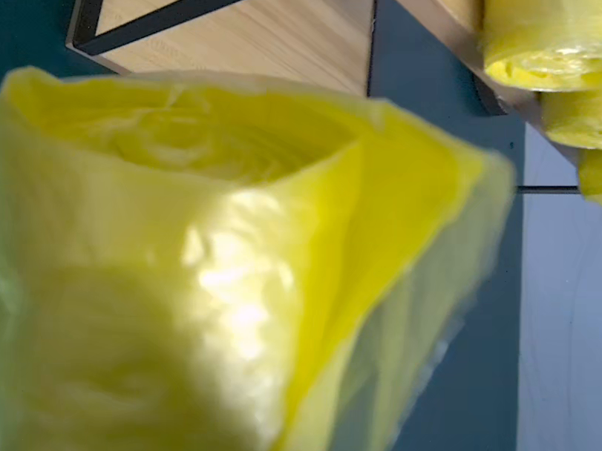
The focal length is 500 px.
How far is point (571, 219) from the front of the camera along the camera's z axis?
81.2 cm

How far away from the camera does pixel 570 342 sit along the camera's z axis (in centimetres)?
78.7

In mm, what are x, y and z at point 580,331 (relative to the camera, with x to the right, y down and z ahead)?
(330, 115, 786)

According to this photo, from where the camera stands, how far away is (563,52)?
17.8 cm

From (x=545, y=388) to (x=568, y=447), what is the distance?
0.205 ft

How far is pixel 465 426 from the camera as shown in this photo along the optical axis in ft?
2.126

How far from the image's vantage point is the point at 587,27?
0.572 feet

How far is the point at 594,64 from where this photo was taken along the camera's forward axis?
187mm

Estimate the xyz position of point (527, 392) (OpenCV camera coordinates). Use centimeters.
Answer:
(27.1, 19.4, 79.9)

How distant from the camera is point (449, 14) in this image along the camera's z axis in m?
0.178

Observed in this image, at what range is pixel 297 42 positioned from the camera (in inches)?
15.25

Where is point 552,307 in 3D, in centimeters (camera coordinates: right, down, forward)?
(30.8, 9.1, 80.3)

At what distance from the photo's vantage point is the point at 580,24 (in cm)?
17.4
